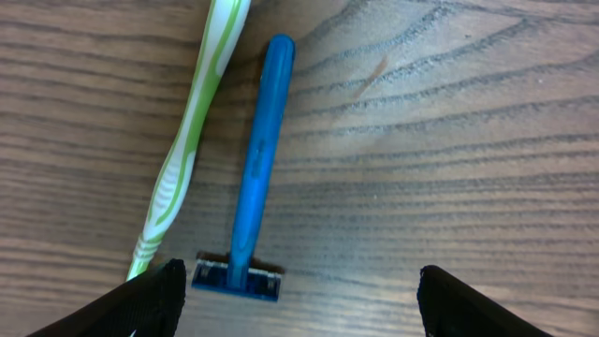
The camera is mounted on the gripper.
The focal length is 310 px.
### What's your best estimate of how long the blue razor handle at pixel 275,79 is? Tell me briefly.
Lengthwise, the blue razor handle at pixel 275,79 comes in at around 0.106 metres.

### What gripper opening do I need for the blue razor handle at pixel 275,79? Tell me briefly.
The blue razor handle at pixel 275,79 is approximately 0.010 metres in width.

